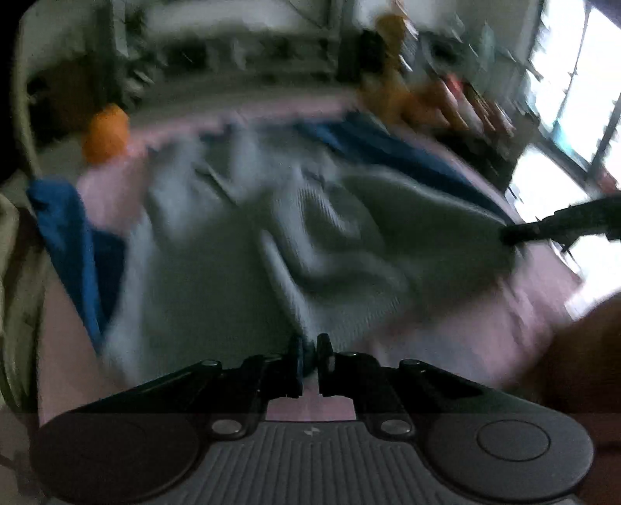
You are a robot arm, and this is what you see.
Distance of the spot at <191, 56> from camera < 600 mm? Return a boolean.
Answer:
false
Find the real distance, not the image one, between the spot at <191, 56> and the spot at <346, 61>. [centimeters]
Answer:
approx. 124.0 cm
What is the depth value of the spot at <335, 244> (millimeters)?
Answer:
approx. 272 mm
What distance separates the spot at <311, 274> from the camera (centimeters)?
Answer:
approx. 25.3 cm
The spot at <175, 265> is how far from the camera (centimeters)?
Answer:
approx. 25.9 cm
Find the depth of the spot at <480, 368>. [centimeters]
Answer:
approx. 21.6 cm
